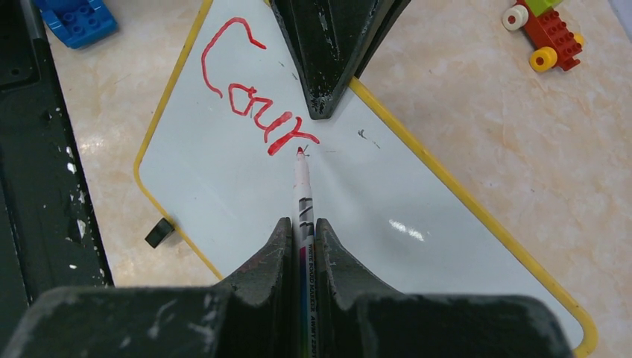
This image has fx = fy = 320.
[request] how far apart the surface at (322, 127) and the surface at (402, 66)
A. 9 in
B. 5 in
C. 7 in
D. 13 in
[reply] A
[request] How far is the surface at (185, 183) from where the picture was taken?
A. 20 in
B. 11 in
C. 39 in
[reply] B
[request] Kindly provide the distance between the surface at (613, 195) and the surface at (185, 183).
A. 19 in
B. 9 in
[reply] A
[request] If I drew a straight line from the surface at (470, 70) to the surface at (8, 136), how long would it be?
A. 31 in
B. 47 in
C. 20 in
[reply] C
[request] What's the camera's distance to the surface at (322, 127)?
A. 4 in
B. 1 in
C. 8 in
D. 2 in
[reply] C
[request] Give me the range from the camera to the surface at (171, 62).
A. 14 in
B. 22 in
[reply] A
